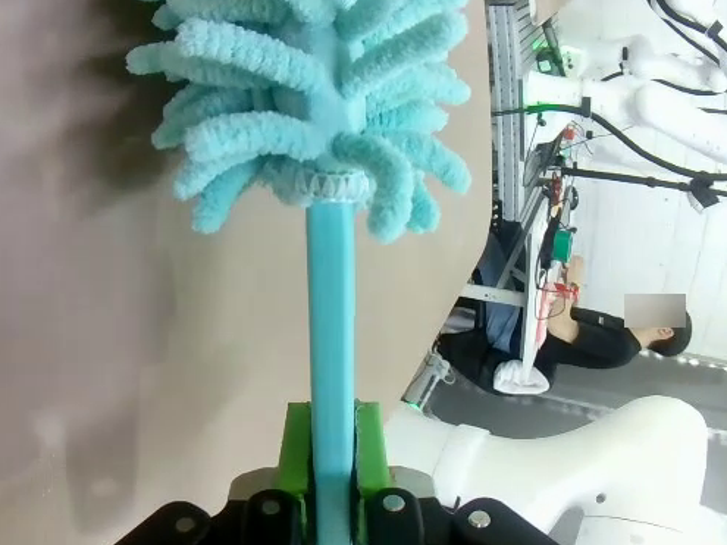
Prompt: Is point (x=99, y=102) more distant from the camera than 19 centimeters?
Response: No.

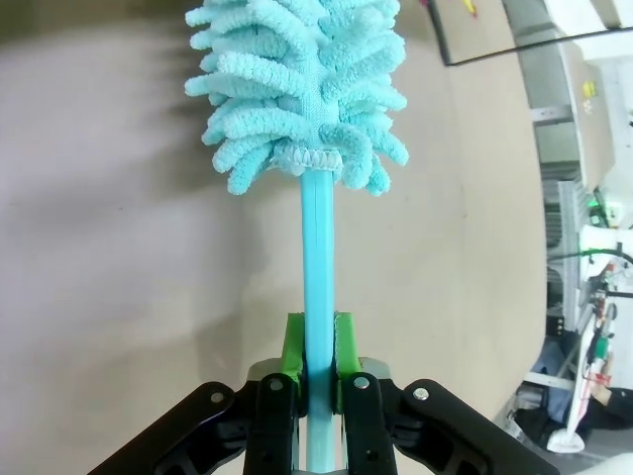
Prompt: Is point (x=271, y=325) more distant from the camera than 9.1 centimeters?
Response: Yes.

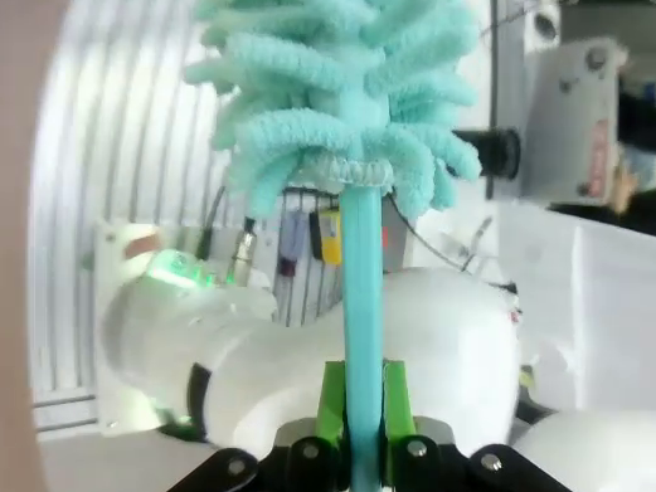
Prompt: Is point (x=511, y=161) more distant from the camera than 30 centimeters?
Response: Yes.

